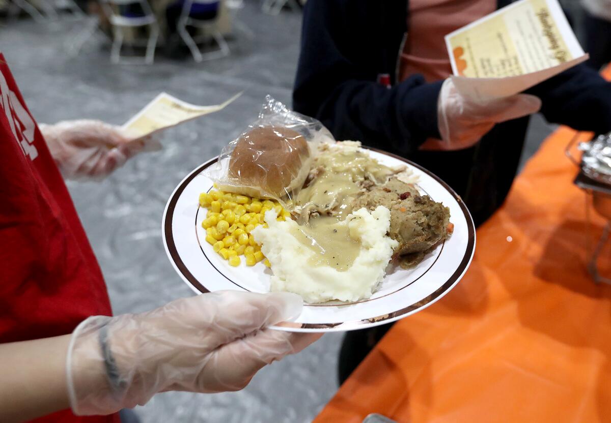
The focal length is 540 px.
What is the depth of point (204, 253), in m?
0.45
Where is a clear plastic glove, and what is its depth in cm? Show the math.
Location: (178, 348)
Edge pixels: (68, 375), (320, 335)
Apparent size = sqrt((320 - 68)**2 + (375 - 335)**2) = 255 px
Real size ~ 18.6 cm
Depth = focal length * real size / apparent size = 540 * 18.6 / 255 = 39.4 cm
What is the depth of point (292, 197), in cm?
51.7
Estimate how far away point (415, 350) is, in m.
0.58
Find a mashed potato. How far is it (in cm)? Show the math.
Location: (326, 275)
Edge pixels: (270, 262), (391, 254)
Apparent size = sqrt((391 - 270)**2 + (262 - 254)**2) = 121 px
Real size ~ 9.8 cm
Depth = focal length * real size / apparent size = 540 * 9.8 / 121 = 43.7 cm
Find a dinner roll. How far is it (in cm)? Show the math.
Location: (270, 161)
Edge pixels: (228, 171), (309, 152)
Apparent size = sqrt((309 - 228)**2 + (171 - 152)**2) = 83 px
Real size ~ 7.8 cm
Depth = focal length * real size / apparent size = 540 * 7.8 / 83 = 50.7 cm
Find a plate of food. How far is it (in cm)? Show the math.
Location: (318, 227)
Edge pixels: (170, 200), (473, 253)
Apparent size = sqrt((473 - 170)**2 + (253 - 200)**2) = 308 px
Real size ~ 26.8 cm
Depth = focal length * real size / apparent size = 540 * 26.8 / 308 = 47.0 cm
